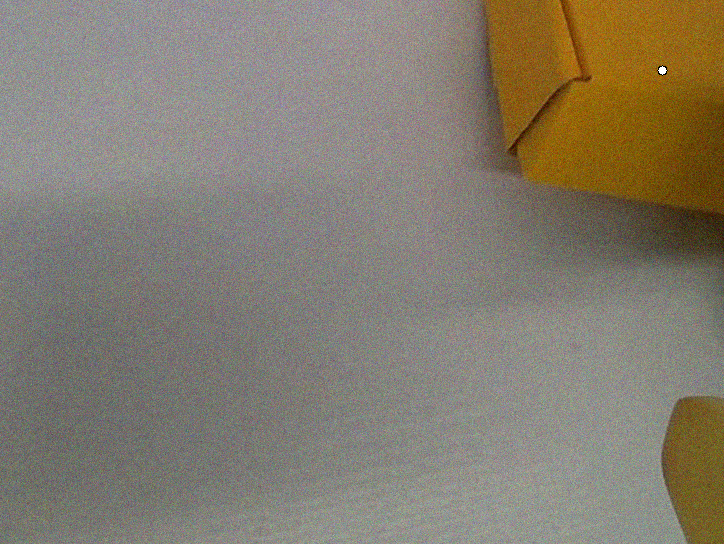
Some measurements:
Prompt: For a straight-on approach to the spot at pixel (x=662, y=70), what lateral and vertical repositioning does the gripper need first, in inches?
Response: Right by 4.0 in, then up by 0.6 in.

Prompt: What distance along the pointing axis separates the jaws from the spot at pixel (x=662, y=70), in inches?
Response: 5.0 in.

